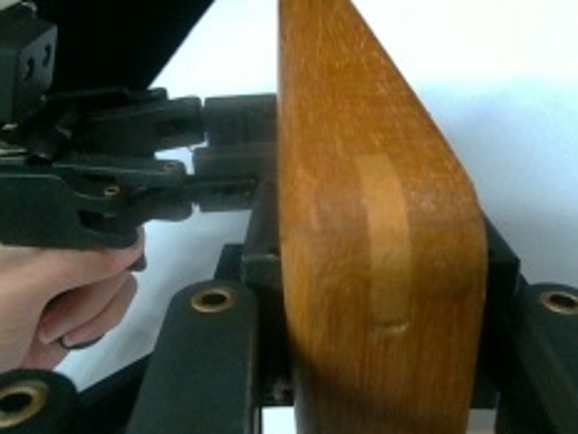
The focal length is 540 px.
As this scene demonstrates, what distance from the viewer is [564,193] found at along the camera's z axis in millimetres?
202

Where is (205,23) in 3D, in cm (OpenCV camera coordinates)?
(-8.1, -19.0, 52.5)

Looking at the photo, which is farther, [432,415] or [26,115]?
[26,115]

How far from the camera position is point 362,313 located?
0.066 meters

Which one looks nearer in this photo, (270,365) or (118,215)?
(270,365)

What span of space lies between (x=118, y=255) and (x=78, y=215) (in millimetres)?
44

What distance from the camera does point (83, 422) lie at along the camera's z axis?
65mm

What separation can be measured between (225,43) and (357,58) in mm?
374

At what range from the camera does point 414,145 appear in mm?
76

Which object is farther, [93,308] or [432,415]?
[93,308]

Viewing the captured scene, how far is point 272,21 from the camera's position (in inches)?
17.20

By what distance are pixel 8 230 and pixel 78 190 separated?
0.116 feet

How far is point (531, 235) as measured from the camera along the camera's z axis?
200mm

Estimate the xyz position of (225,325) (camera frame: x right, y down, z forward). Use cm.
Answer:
(-0.8, 1.4, 7.2)

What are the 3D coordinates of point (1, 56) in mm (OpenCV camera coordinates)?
(-100, -56, 187)

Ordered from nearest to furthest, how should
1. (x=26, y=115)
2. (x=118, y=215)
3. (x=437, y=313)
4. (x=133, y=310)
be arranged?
(x=437, y=313) → (x=118, y=215) → (x=26, y=115) → (x=133, y=310)

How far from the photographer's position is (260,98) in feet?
0.772

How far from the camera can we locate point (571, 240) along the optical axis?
0.622 feet

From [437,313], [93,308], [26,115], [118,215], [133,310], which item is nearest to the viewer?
[437,313]

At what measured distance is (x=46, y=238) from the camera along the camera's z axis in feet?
0.624

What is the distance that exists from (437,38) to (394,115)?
240 millimetres

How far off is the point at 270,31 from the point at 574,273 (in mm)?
320
